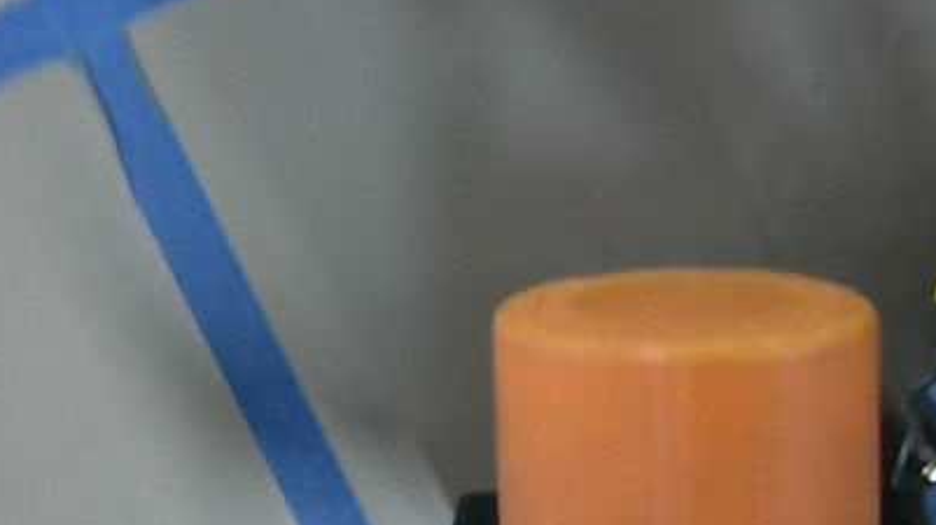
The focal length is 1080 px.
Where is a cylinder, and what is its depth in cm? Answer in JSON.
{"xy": [689, 411], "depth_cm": 11.7}
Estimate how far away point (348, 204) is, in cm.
18.4
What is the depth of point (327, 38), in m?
0.181
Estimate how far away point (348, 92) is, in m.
0.182
